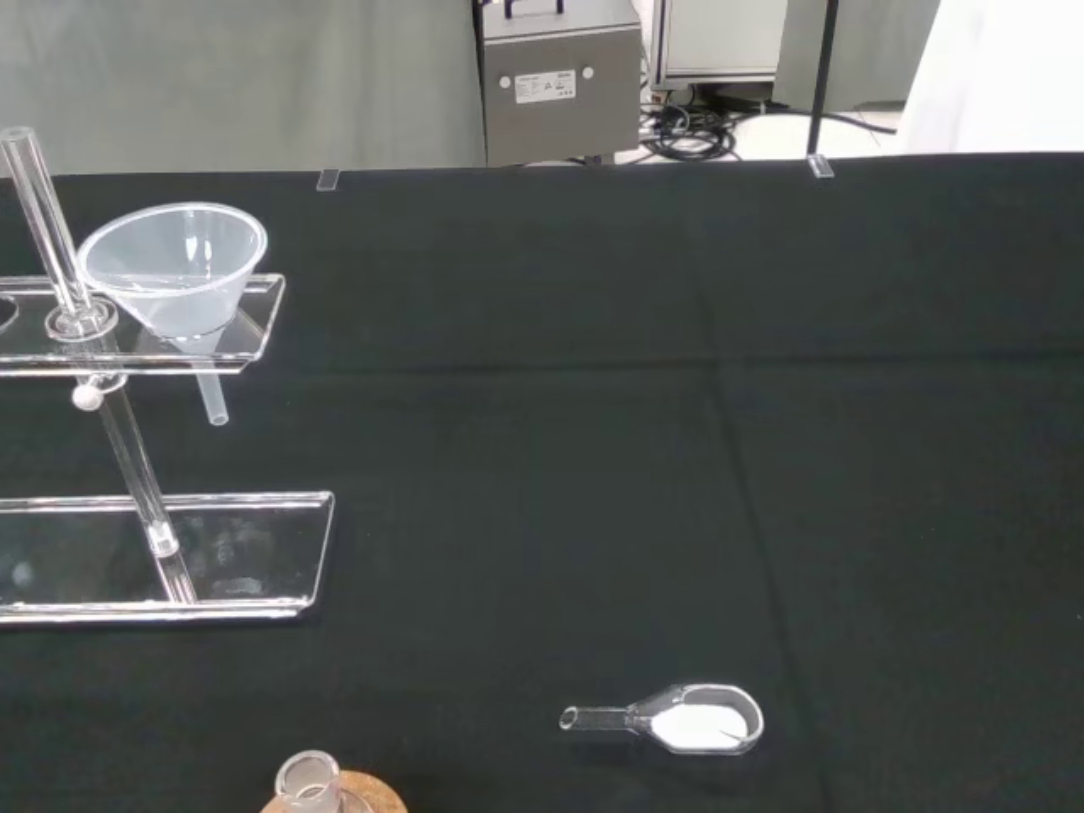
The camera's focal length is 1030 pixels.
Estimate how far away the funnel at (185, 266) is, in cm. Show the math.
Actual size ≈ 8.2 cm
Edges: (104, 225), (241, 294)
Size in the image = sqrt((241 - 104)^2 + (294 - 225)^2) = 153 px
Depth = focal length * actual size / size in the image = 1030 * 8.2 / 153 = 55.2 cm
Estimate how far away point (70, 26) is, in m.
1.504
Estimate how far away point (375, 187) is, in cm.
102.3
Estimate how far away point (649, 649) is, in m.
0.599
